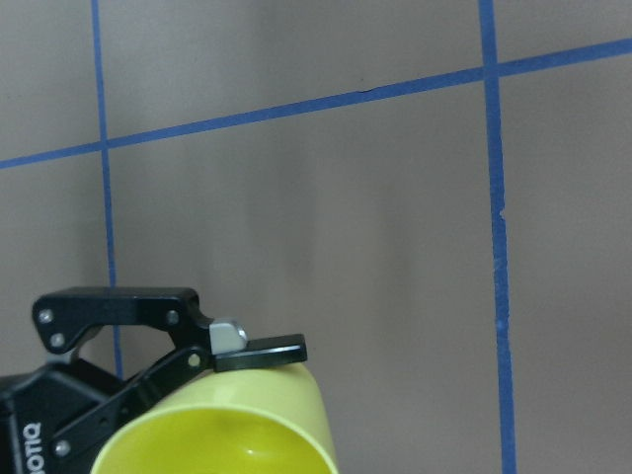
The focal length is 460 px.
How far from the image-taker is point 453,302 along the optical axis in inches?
13.64

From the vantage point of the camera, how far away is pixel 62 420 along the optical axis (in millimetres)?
195

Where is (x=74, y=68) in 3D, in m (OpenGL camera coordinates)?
(-0.269, 0.186, -0.506)

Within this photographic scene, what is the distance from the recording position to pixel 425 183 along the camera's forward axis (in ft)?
1.152

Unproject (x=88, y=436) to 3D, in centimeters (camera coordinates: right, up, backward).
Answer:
(-9.7, -8.6, -19.4)

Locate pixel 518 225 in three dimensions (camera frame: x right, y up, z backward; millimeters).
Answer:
(145, 7, -325)

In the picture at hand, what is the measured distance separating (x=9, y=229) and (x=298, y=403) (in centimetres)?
54.0

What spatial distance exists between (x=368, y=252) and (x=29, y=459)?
25.8cm

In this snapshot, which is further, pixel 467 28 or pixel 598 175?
pixel 467 28

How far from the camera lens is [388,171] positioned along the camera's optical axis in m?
0.363

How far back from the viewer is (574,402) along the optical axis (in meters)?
0.315

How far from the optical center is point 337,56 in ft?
1.237

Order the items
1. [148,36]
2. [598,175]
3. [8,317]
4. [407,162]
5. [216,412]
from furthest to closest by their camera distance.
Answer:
[8,317], [148,36], [407,162], [598,175], [216,412]

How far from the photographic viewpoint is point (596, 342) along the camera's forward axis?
0.308 meters

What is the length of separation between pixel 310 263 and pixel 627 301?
0.232 meters

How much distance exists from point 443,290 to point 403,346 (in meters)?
0.056

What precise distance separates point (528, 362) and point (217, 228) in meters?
0.286

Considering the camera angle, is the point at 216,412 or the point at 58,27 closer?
the point at 216,412

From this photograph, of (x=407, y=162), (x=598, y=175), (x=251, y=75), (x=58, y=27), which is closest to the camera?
(x=598, y=175)

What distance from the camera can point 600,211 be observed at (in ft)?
0.997

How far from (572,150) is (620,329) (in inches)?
4.88

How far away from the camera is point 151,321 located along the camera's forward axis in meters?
0.200
